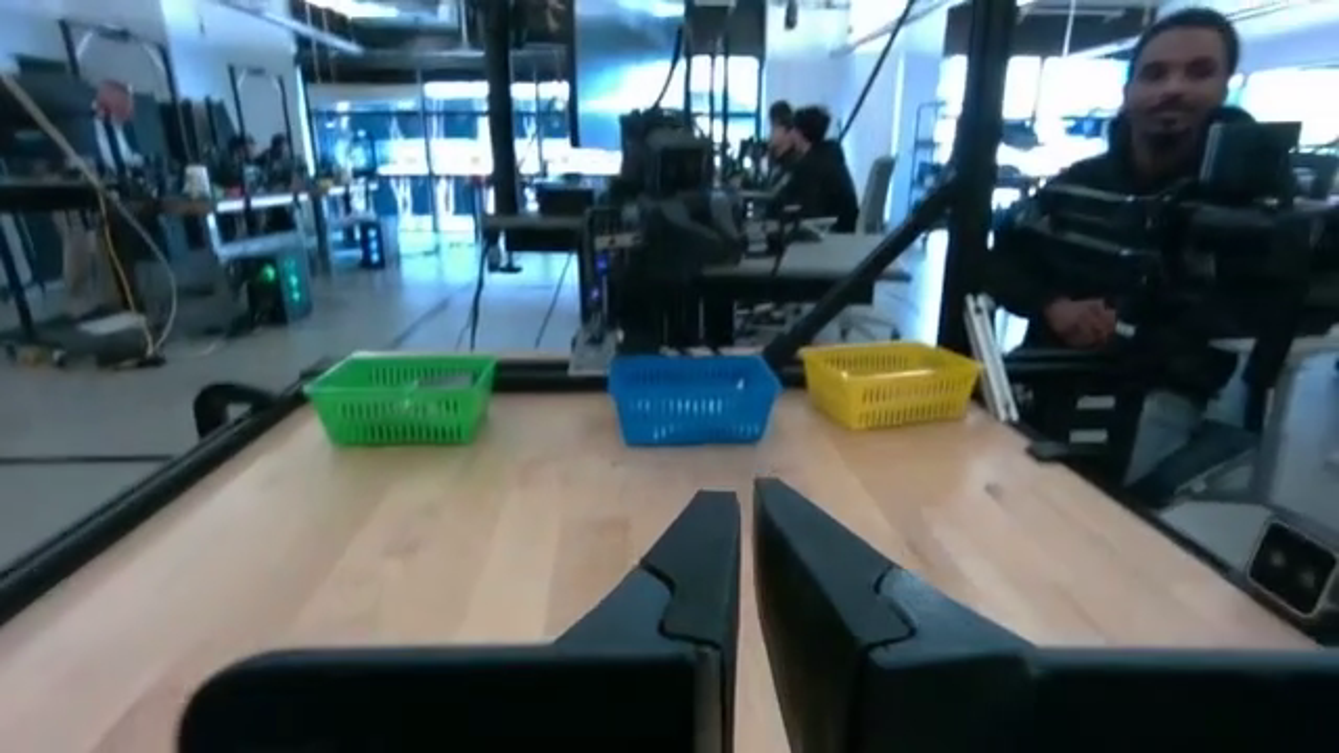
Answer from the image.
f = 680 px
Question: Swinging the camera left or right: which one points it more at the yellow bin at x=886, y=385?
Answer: Right

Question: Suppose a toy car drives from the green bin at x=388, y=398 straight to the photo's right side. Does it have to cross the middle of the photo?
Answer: Yes

